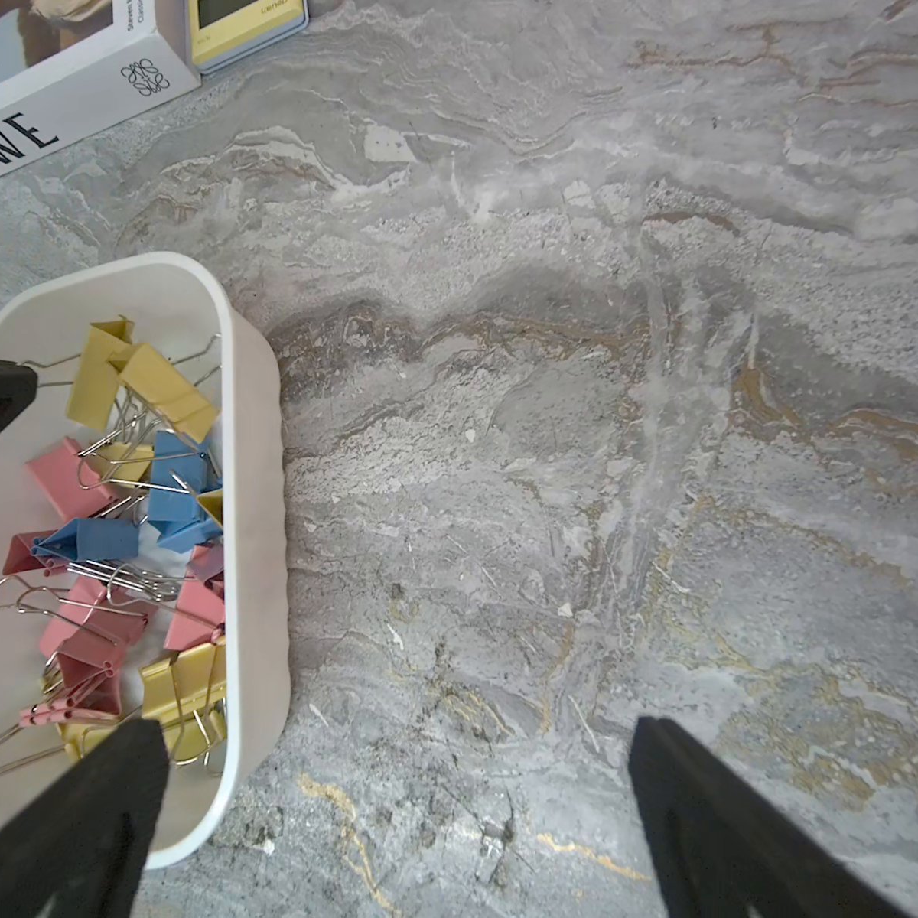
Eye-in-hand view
1. Is the yellow calculator left or right of the gripper, and by how much? Measure in centimeters.
left by 10.3cm
2. How much more must the gripper move forward for its fingers to be level with the yellow clip @ 148,374? Measure in centimeters.
approx. 19.2cm
3. Along the tool's pointing axis, how far past the tip is the yellow calculator? Measure in centimeters.
approx. 32.8cm
4. In the wrist view, how should the gripper be shifted to sit in line with the yellow clip @ 148,374? Measure in centimeters.
left by 13.3cm and up by 0.3cm
5. How far in front of the tool tip does the pink clip @ 61,473 sit along the approach axis, ignoring sideways offset? Measure in centimeters.
approx. 18.9cm
6. The yellow calculator relative to the end effector axis, up/down, as seen from the wrist camera? Measure in centimeters.
up by 16.1cm
